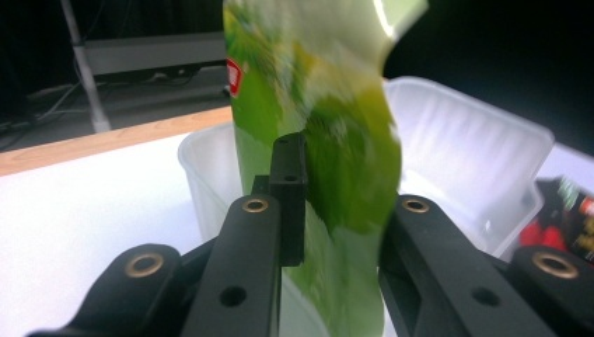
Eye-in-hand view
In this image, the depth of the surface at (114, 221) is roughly 22.3 cm.
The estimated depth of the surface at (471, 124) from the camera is 25.0 cm.
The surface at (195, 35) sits 160.9 cm from the camera.
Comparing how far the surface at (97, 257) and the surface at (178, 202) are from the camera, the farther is the surface at (178, 202).
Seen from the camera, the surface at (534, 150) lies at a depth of 22.4 cm.
